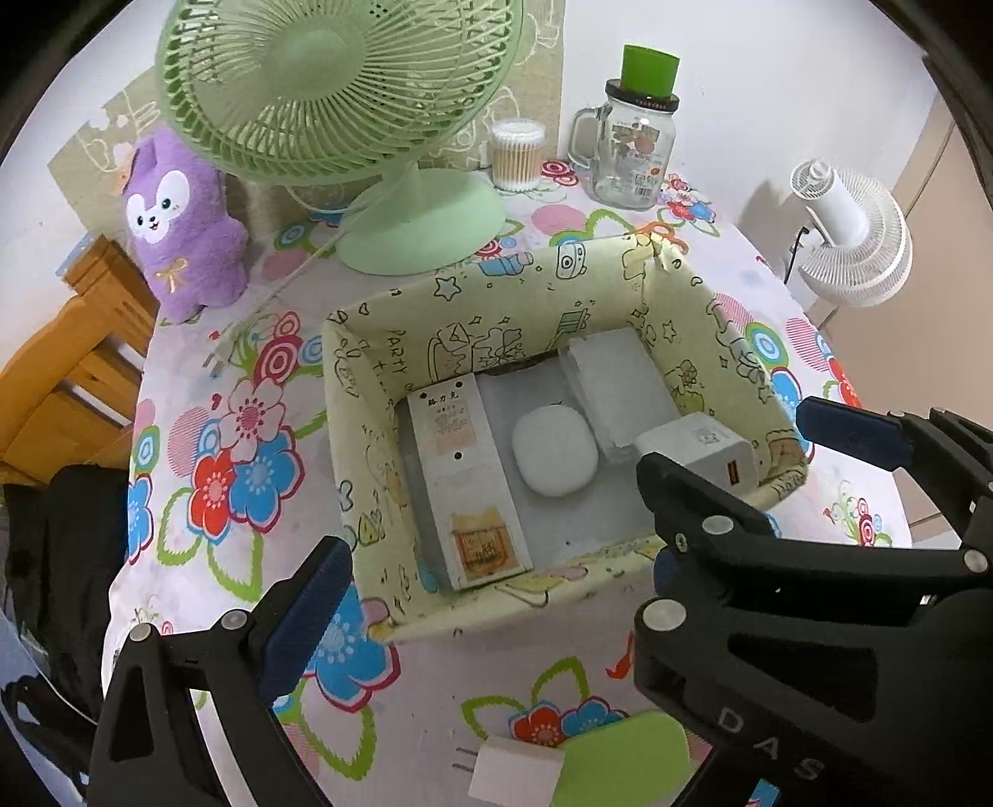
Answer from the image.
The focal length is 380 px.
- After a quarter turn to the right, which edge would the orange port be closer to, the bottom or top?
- Bottom
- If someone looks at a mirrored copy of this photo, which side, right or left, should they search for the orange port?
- Left
